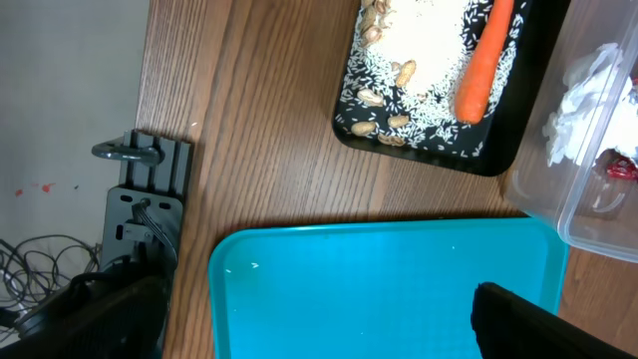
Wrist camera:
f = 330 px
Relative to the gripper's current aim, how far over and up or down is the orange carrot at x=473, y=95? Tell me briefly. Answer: Correction is 147 mm to the right and 9 mm up.
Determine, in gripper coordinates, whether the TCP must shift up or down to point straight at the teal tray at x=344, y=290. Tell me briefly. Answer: Shift down.
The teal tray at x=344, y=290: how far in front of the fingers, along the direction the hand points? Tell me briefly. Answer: 212 mm from the fingertips.
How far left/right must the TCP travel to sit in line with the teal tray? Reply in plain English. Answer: 28 mm to the right to line up with the teal tray.
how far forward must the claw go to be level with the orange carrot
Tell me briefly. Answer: 244 mm ahead.
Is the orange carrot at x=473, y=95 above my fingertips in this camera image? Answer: Yes.
